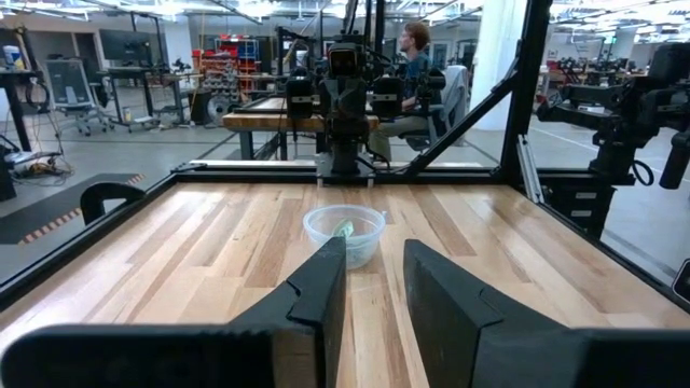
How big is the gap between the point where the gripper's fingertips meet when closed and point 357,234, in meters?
0.393

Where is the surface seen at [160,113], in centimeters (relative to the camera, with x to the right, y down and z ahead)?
(-242.2, -108.0, 447.2)

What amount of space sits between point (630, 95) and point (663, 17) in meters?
4.718

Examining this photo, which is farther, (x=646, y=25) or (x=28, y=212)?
(x=646, y=25)

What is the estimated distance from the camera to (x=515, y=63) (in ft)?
2.277

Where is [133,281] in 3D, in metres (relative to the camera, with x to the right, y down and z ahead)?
(-0.260, 0.102, 0.418)

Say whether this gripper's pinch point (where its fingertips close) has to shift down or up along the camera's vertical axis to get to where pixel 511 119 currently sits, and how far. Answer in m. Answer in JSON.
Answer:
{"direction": "up", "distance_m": 0.183}

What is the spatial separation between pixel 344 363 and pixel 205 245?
29.2 centimetres

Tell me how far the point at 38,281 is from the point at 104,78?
4959mm

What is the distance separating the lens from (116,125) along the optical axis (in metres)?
4.605

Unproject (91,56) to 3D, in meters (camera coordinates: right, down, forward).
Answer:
(-3.153, -1.730, 4.236)

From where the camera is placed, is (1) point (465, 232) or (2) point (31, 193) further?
(2) point (31, 193)

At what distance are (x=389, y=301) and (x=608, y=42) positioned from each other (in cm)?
521.3

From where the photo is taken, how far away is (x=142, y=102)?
4.628m

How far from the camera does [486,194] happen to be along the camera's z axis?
717 mm

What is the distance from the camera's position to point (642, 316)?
1.212 ft

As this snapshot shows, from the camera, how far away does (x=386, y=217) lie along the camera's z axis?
60.6 centimetres

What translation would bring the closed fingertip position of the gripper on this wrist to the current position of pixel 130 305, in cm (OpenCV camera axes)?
(-24.6, 9.9, 26.6)

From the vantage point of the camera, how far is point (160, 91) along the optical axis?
4.629 meters

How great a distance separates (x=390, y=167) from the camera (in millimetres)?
800

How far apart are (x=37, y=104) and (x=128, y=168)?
4.845ft

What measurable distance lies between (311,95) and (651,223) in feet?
9.052

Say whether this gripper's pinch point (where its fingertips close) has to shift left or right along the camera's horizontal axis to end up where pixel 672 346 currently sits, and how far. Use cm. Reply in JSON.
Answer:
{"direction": "right", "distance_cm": 2.3}

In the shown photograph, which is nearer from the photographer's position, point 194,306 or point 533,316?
point 533,316

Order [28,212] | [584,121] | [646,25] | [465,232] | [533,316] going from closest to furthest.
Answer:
[533,316]
[465,232]
[584,121]
[28,212]
[646,25]

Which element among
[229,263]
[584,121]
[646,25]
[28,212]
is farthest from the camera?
[646,25]

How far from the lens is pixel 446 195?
2.322 feet
